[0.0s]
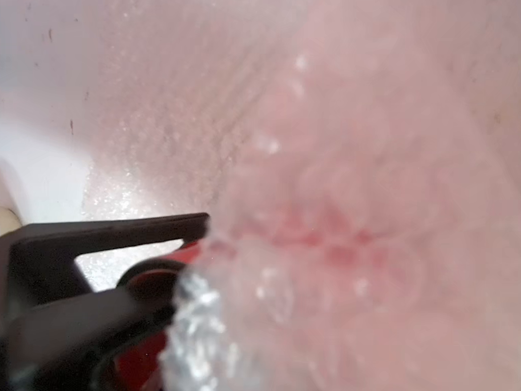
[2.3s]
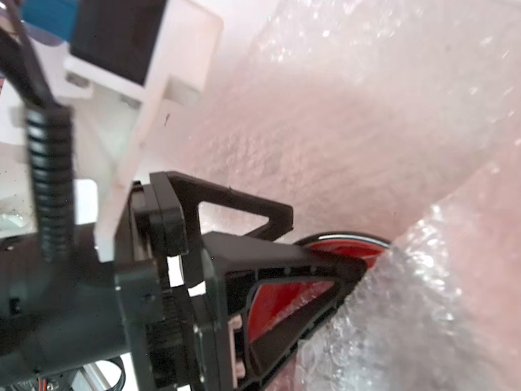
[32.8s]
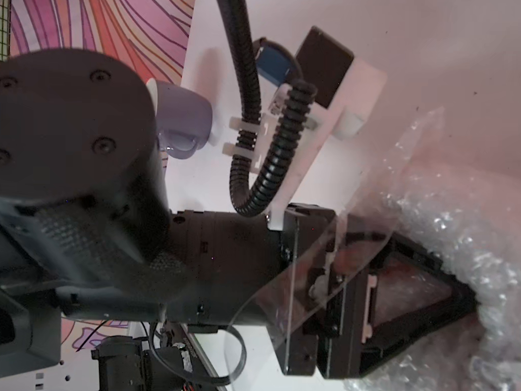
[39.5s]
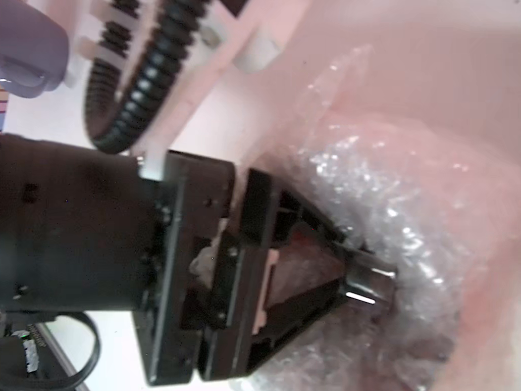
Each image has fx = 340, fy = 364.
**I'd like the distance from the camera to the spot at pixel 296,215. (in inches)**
Approximately 5.0 inches.

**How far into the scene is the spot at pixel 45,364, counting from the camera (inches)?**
Its depth is about 14.6 inches.

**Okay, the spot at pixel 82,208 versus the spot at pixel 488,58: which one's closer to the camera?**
Should be the spot at pixel 82,208.

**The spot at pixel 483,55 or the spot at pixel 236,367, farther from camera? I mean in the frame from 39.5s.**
The spot at pixel 483,55 is farther.

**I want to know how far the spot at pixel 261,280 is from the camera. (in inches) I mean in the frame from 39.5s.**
That's 4.5 inches.

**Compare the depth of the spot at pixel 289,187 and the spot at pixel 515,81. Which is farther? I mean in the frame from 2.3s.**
The spot at pixel 289,187 is farther.

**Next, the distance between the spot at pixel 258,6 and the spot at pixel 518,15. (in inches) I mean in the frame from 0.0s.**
That's roughly 3.8 inches.

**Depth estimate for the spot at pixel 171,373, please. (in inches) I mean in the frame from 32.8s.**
It's roughly 18.5 inches from the lens.

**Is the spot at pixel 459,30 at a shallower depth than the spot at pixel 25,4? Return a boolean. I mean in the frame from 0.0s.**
true

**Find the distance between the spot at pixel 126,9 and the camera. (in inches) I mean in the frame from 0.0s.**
Depth: 8.4 inches.

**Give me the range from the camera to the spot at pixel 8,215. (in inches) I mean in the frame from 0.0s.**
I'd estimate 14.4 inches.

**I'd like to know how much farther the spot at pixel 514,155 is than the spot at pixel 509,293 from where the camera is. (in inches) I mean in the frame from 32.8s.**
The gap is 3.5 inches.

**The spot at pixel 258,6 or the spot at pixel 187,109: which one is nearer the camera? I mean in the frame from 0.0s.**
The spot at pixel 258,6.

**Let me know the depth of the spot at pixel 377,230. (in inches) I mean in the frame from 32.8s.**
The camera is 6.2 inches from the spot at pixel 377,230.

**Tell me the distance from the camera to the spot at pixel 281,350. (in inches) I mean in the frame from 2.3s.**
Depth: 5.4 inches.

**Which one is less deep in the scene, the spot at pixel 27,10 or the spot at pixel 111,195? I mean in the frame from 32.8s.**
The spot at pixel 111,195 is the nearer one.

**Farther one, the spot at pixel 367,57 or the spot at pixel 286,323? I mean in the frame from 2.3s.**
The spot at pixel 367,57, by depth.

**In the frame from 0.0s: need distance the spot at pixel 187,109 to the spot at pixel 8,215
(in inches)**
Straight line: 11.8 inches.

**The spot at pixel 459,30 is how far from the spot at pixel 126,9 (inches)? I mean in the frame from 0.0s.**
approx 7.2 inches

